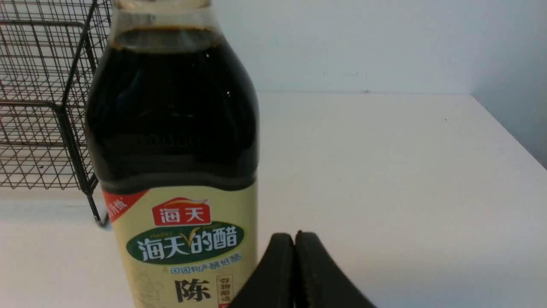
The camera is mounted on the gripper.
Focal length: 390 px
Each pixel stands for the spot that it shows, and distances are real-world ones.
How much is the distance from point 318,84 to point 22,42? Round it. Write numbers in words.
Forty-one centimetres
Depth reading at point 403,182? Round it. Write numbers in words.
Forty-two centimetres
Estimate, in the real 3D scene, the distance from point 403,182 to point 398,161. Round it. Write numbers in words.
Four centimetres
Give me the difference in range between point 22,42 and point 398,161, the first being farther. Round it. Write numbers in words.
Seven centimetres
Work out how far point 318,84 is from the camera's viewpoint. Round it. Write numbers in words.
Fifty-nine centimetres
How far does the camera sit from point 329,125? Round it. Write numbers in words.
Fifty-two centimetres
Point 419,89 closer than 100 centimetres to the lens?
Yes
